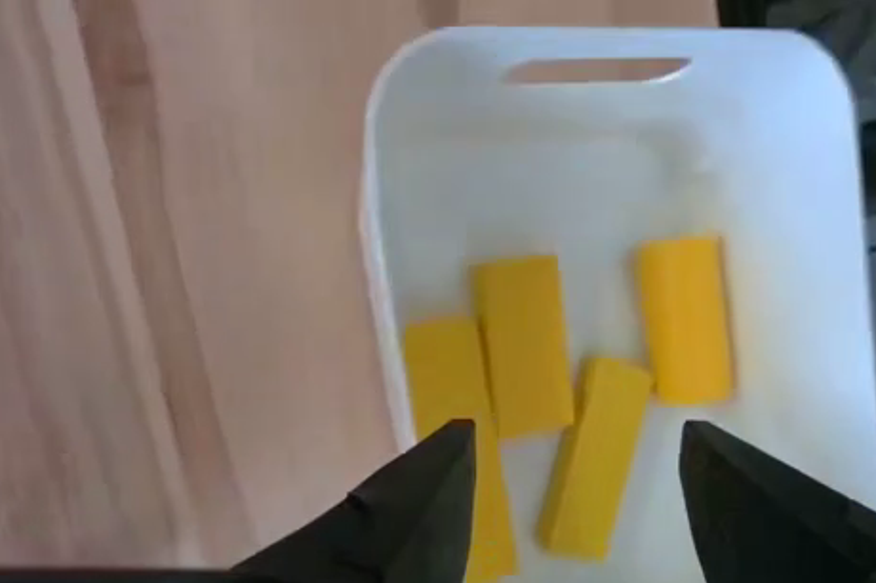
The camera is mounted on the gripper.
> So the gripper opens to 4.2 cm. Is the solid yellow block at 682,288 too wide for it? (yes/no)
no
> Along the camera's axes, how far is it from the solid yellow block at 682,288 to the white rectangular plastic bin at 576,168 in each of left/right, up/down and forward/back? [cm]
left: 4.0 cm, then up: 4.4 cm, then back: 0.1 cm
